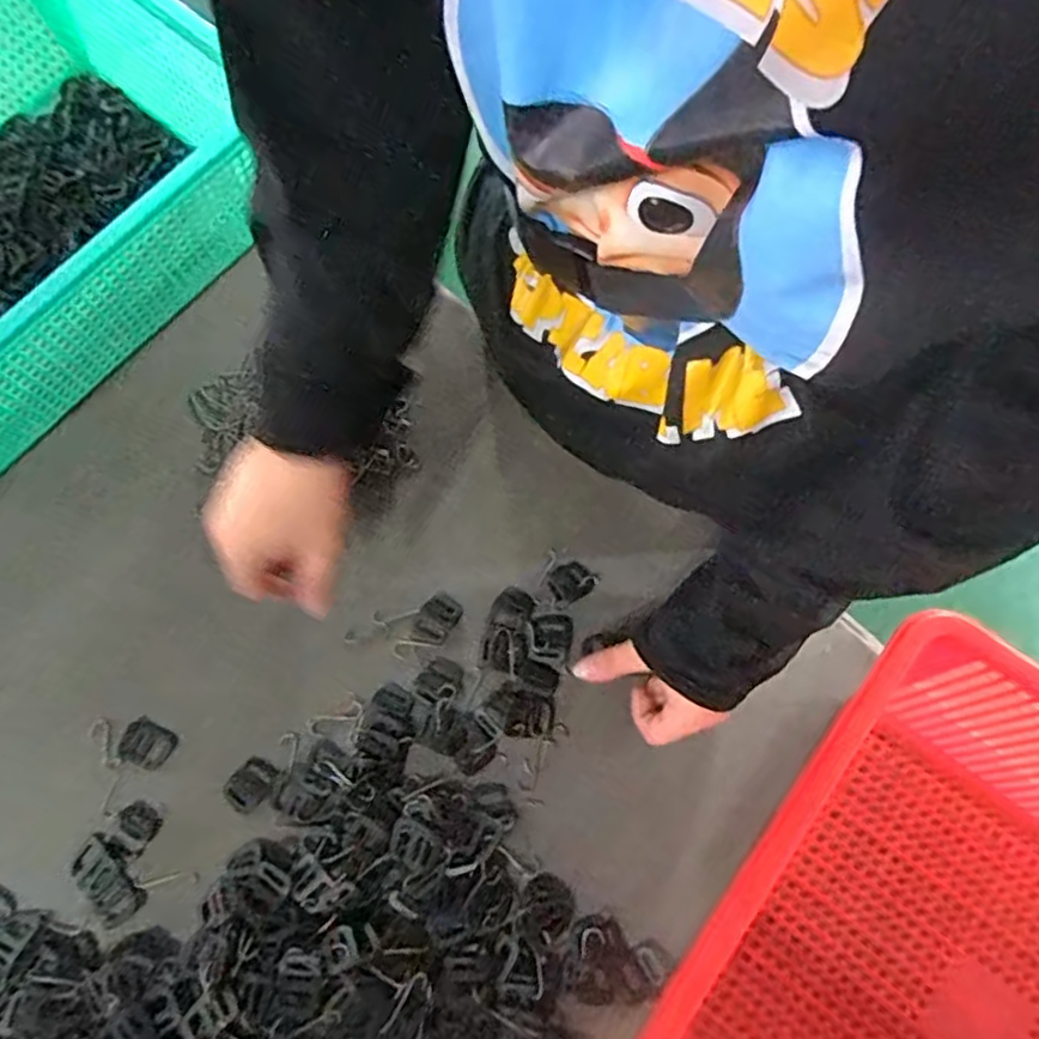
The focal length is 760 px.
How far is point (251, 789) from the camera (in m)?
0.491
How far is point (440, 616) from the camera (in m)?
0.520
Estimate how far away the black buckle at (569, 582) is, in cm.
52.8
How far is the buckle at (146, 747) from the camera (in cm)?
50.3
